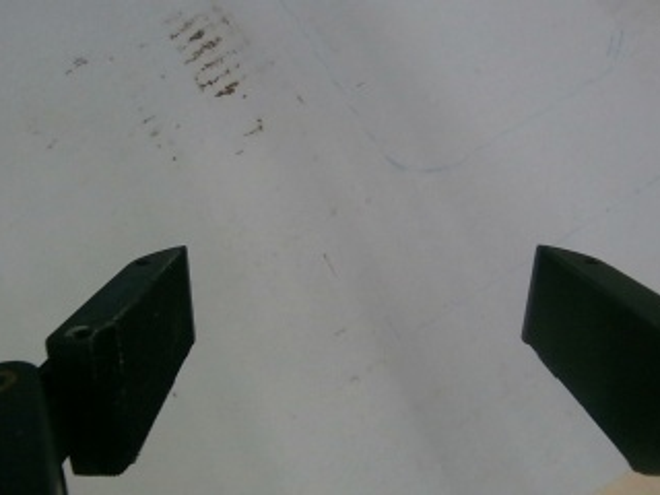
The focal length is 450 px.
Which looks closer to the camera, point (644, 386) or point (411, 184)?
point (644, 386)

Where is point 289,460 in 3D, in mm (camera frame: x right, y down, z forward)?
(-23, 120, 250)

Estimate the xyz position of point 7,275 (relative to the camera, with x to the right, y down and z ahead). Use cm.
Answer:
(-20.0, 1.7, 27.0)

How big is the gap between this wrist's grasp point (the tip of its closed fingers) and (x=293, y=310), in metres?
0.156

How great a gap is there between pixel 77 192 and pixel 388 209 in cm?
19.5

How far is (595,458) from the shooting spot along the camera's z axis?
24.8 centimetres

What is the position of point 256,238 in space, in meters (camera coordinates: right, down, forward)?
(-0.044, -0.006, 0.271)

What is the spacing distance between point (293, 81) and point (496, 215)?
0.497 ft

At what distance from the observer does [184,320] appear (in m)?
0.098

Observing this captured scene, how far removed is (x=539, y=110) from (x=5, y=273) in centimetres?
34.7

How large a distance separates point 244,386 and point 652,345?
22.2 centimetres

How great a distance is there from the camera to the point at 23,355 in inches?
10.30

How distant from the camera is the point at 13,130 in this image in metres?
0.285

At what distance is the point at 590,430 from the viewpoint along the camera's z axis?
250 mm

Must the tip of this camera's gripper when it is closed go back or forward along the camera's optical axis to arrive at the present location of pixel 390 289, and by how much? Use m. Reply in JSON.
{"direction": "forward", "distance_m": 0.152}

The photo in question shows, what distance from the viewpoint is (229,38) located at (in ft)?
0.960

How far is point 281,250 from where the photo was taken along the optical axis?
269 mm

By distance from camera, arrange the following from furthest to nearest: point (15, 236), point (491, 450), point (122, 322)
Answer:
point (15, 236)
point (491, 450)
point (122, 322)

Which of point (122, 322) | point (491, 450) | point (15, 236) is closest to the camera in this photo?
point (122, 322)

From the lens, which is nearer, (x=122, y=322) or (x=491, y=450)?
(x=122, y=322)

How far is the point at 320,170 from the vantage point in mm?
277

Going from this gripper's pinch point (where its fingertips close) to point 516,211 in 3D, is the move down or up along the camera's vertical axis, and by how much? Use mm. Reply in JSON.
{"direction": "up", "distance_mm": 28}

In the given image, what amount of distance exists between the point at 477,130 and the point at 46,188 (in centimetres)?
27.4

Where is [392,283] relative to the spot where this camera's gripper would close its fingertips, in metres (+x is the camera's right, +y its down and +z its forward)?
(0.031, 0.015, 0.152)

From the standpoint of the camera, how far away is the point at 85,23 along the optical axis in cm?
29.6

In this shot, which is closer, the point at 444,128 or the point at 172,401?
the point at 172,401

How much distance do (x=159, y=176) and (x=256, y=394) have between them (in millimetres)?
146
